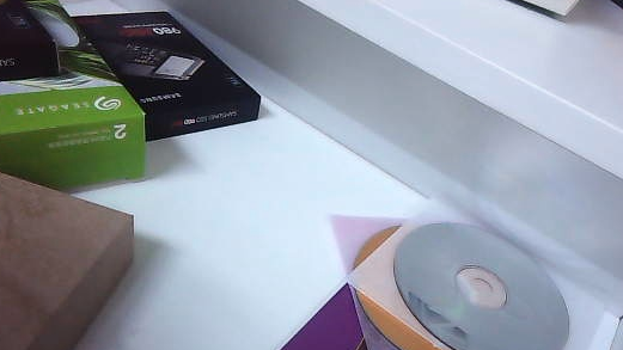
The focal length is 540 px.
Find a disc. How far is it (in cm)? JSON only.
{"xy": [484, 299], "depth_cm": 34.6}
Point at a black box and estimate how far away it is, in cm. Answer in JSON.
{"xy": [187, 92], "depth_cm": 39.7}
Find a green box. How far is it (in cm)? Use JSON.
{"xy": [67, 130], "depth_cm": 29.3}
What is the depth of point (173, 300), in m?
0.288
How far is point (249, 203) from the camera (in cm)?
36.0
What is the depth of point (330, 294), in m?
0.321
